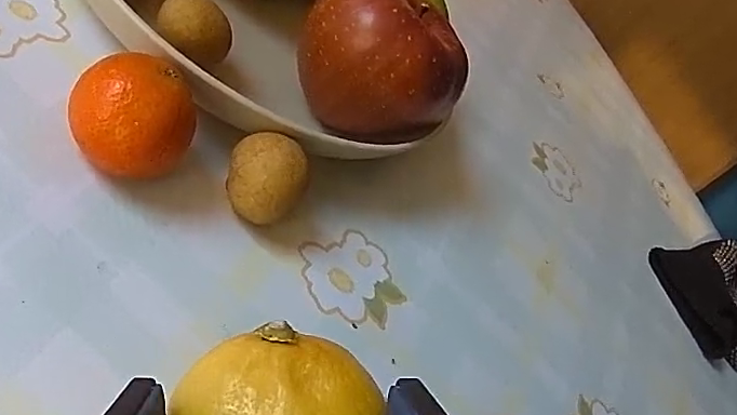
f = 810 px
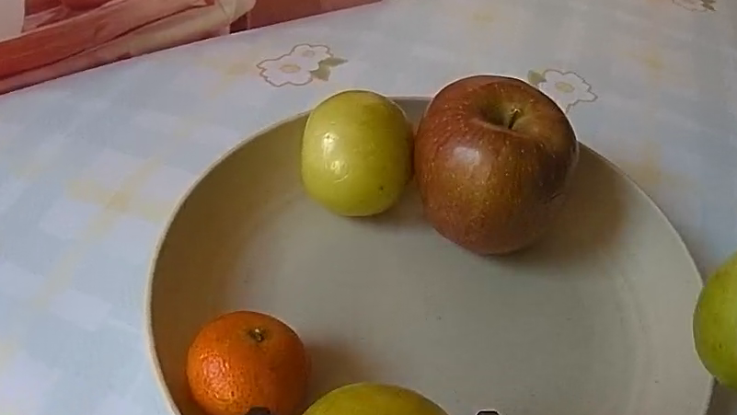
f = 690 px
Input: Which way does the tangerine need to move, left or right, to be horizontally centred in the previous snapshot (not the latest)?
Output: right
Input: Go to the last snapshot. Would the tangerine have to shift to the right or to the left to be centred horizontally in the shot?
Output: right
